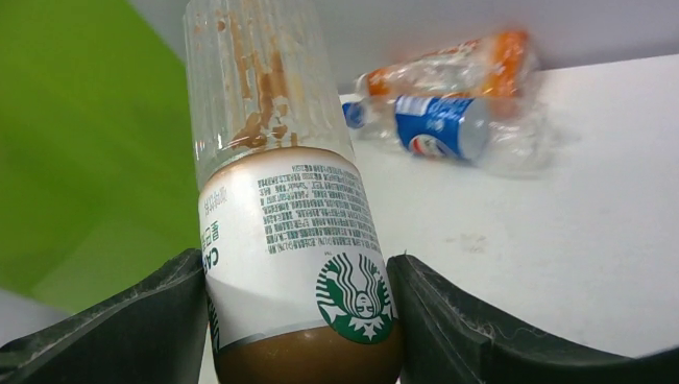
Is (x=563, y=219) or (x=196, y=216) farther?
(x=196, y=216)

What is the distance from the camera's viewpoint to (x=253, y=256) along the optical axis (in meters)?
0.11

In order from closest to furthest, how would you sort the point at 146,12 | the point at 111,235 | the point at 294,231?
the point at 294,231
the point at 111,235
the point at 146,12

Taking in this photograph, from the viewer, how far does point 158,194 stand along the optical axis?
0.40m

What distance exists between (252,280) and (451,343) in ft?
0.15

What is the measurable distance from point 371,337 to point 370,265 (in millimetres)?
19

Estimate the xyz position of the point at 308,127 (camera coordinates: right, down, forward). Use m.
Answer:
(-0.009, -0.018, 0.130)

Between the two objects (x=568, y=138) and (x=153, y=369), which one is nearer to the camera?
(x=153, y=369)

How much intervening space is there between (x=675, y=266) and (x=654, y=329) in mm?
48

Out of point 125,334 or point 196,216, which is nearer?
point 125,334

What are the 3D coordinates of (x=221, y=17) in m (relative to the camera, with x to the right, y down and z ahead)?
(-0.039, -0.057, 0.147)

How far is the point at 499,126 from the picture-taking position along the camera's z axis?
1.471 ft

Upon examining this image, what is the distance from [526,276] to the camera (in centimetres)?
37.2

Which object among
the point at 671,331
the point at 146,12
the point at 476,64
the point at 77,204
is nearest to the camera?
the point at 671,331

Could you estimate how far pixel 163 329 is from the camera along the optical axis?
0.316ft

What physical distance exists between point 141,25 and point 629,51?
1.582 feet

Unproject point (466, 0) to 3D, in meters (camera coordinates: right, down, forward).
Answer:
(0.124, -0.188, 0.457)

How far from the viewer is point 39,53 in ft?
1.05

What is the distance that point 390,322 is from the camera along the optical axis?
11.2 centimetres

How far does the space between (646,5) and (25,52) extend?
495 mm

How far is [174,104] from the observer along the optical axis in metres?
0.47

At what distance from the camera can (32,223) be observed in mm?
371

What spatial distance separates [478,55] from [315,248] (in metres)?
0.43
